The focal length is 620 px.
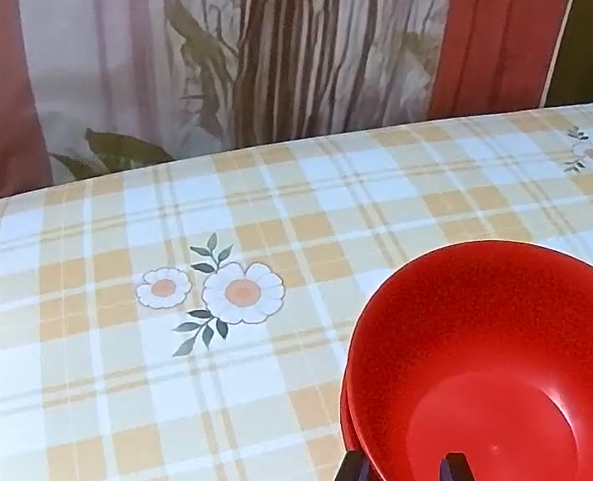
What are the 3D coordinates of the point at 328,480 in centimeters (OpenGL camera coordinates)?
(0.9, -7.8, -19.3)

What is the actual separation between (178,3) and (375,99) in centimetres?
14.3

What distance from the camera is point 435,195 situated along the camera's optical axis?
0.306 meters

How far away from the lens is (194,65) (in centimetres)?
36.7

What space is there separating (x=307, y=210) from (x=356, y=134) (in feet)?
0.274

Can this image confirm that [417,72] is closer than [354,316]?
No

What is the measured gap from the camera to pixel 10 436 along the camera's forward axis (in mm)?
209

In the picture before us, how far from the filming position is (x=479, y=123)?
0.368m

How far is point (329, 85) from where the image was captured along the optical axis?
0.394 meters

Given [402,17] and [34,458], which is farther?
[402,17]

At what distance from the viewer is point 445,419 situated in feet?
0.595

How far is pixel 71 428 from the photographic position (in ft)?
0.695

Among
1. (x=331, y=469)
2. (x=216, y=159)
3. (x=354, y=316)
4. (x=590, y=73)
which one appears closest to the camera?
(x=331, y=469)

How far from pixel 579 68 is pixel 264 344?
0.346 meters

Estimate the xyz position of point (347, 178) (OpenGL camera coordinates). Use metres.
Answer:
(0.025, 0.032, -0.317)

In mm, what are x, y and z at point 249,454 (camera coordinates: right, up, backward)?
(-17, -71, -202)

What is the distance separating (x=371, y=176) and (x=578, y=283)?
0.153 metres

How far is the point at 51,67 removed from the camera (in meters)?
0.346

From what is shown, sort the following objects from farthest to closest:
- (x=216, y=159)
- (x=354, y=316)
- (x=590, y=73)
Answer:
1. (x=590, y=73)
2. (x=216, y=159)
3. (x=354, y=316)

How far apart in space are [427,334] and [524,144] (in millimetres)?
209

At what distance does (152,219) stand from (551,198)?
0.663 feet

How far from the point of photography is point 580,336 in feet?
0.600

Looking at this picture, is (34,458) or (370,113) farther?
(370,113)
